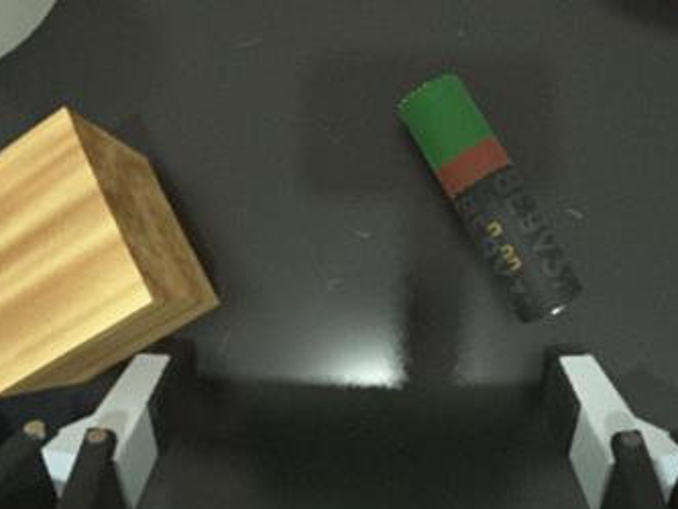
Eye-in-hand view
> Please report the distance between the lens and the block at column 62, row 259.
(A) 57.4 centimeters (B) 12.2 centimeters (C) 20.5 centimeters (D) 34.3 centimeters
B
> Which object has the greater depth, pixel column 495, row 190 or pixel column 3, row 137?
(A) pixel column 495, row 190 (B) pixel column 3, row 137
B
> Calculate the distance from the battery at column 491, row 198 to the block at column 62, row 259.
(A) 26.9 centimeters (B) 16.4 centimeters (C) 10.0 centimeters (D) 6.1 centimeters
C
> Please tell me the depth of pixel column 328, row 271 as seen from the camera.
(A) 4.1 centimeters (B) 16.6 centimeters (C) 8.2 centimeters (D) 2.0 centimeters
B
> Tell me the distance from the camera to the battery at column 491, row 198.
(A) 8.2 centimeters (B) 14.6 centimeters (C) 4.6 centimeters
B
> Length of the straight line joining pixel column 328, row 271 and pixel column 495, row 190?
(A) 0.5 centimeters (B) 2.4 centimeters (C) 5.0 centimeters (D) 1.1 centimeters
C
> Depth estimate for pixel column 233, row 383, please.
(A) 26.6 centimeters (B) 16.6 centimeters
B
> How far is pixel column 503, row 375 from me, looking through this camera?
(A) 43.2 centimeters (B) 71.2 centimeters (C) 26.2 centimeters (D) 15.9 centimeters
D
